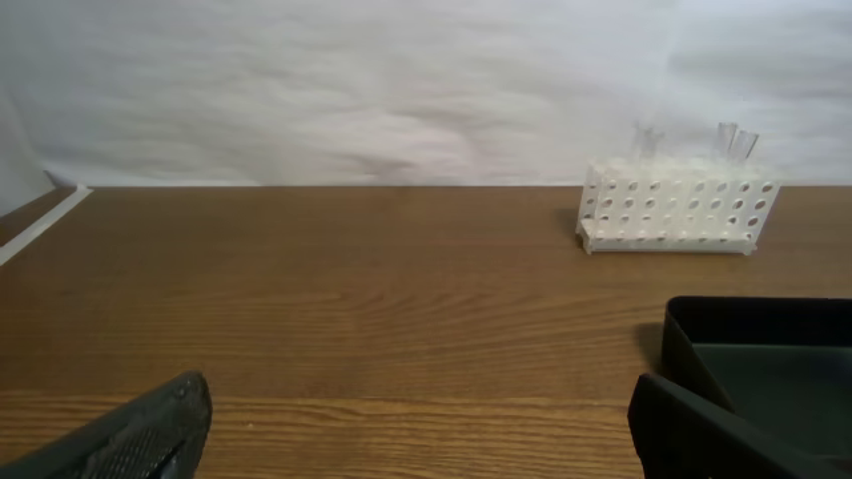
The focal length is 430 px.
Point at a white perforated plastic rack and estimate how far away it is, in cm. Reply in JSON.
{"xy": [667, 205], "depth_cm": 43.9}
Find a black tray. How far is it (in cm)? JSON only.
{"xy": [755, 350], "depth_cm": 33.8}
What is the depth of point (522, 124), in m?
0.597
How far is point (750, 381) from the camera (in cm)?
31.1
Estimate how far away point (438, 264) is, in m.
0.465
